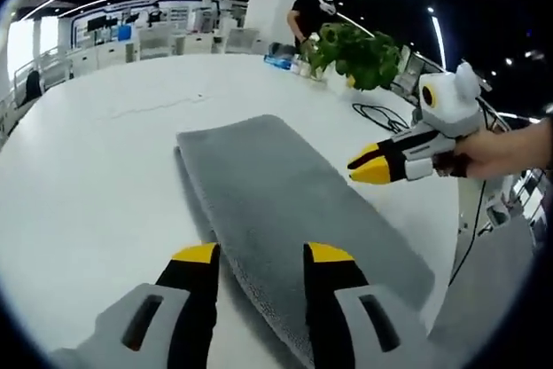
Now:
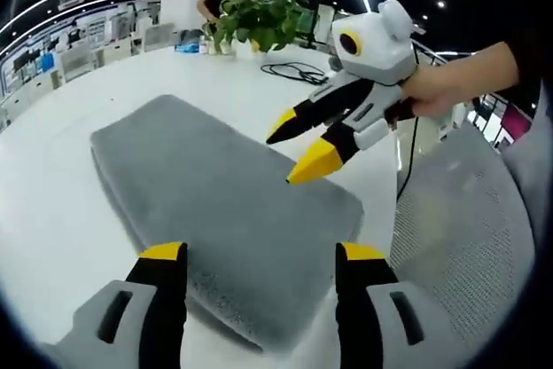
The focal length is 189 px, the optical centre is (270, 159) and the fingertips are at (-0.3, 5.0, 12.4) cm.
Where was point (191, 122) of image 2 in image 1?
[296, 155]
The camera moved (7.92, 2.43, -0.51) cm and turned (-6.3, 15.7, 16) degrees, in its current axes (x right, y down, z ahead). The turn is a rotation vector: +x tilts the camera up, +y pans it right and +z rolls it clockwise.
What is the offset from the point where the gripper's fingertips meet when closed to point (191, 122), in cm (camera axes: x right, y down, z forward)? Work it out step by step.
Same point in image 1: (296, 155)
Lens distortion: too large to triangulate
Depth by eye ~ 27.6 cm
Right of the camera ~ -12.4 cm
Down from the camera ~ -5.8 cm
Offset = (right, down, depth) - fingertips = (-12.4, -5.8, 27.6) - (-0.3, 5.0, 12.4) = (-12.1, -10.8, 15.2) cm
Between the fingers? no
